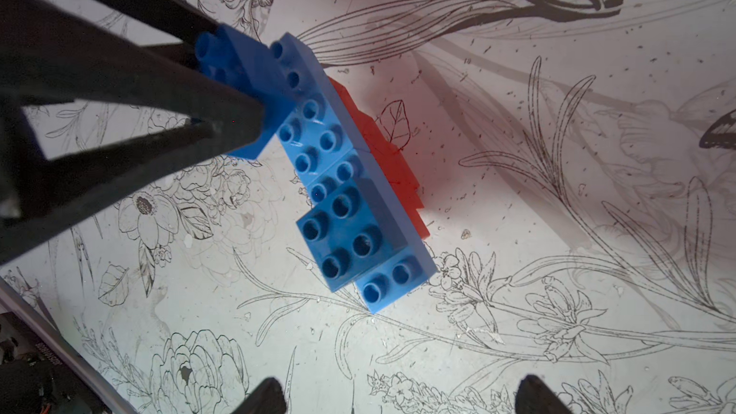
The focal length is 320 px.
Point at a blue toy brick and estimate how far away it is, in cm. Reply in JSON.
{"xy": [399, 276], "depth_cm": 13.1}
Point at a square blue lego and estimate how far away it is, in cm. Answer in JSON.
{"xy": [351, 232], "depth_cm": 12.2}
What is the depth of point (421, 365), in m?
0.22
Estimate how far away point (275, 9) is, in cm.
24.9
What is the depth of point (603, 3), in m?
0.17
